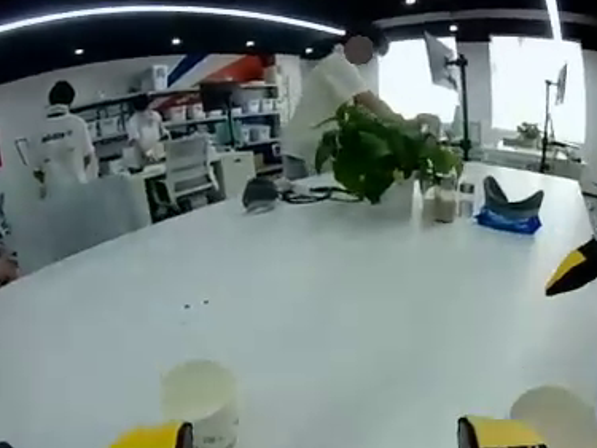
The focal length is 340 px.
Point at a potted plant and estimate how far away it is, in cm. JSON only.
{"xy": [376, 153], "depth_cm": 74.2}
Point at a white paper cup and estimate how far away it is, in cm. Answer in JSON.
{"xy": [199, 386], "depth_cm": 25.0}
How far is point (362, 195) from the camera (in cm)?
84.8
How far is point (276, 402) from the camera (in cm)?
33.6
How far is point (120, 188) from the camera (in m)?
0.91
